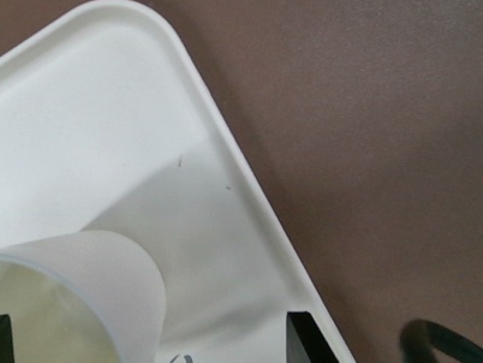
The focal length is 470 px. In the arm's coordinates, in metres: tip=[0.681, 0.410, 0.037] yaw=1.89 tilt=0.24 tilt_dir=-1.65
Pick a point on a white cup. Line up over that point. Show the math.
White cup: at (82, 293)
Spot straight below the gripper: (148, 320)
Offset right in the picture ~ -0.009 m
Offset up in the picture ~ 0.021 m
Picture right, in the arm's axes = (cos(yaw), sin(yaw)) = (cos(1.89), sin(1.89)) = (-0.314, 0.949)
Picture up, in the arm's axes = (-sin(yaw), cos(yaw)) = (-0.949, -0.314)
Move = offset right * picture right + offset up * picture up = -0.009 * (-0.314, 0.949) + 0.021 * (-0.949, -0.314) = (-0.017, -0.015) m
Target = tip + move = (0.681, 0.410) + (-0.017, -0.015) = (0.664, 0.395) m
Distance to move = sqrt((-0.017)**2 + (-0.015)**2) = 0.023 m
Lined up before moving (within 0.02 m)? 0.023 >= 0.02, so no
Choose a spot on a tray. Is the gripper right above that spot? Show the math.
Tray: at (93, 128)
Spot straight below the gripper: (148, 320)
Offset right in the picture ~ -0.034 m
Offset up in the picture ~ 0.069 m
Picture right, in the arm's axes = (cos(yaw), sin(yaw)) = (cos(1.89), sin(1.89)) = (-0.314, 0.949)
Picture up, in the arm's axes = (-sin(yaw), cos(yaw)) = (-0.949, -0.314)
Move = offset right * picture right + offset up * picture up = -0.034 * (-0.314, 0.949) + 0.069 * (-0.949, -0.314) = (-0.055, -0.054) m
Target = tip + move = (0.681, 0.410) + (-0.055, -0.054) = (0.626, 0.356) m
Distance to move = sqrt((-0.055)**2 + (-0.054)**2) = 0.077 m
Lined up (within 0.02 m)? 0.077 >= 0.02, so no
